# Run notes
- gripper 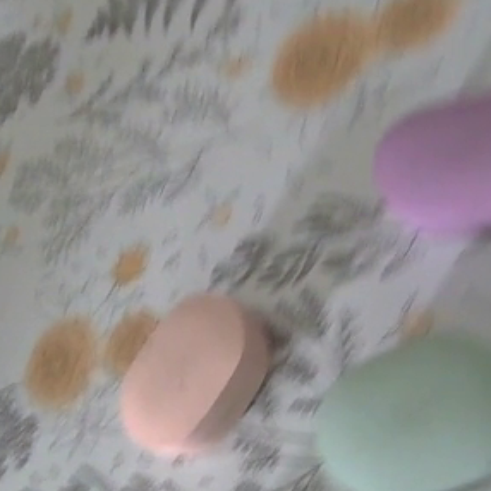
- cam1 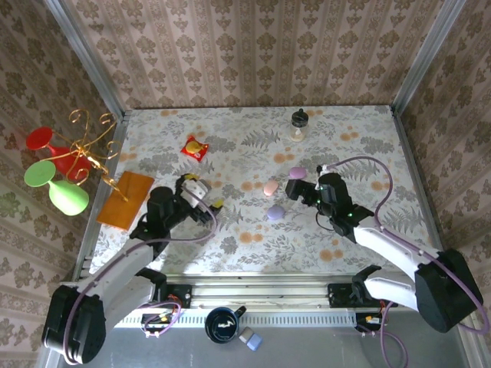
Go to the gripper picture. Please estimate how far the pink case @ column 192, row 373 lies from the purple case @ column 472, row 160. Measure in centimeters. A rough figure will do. 11cm.
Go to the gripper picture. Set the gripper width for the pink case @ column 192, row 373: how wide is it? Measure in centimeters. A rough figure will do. 4cm.
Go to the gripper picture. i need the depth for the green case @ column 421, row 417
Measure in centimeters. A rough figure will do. 18cm.
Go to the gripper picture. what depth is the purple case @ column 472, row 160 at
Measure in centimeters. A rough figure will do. 20cm.
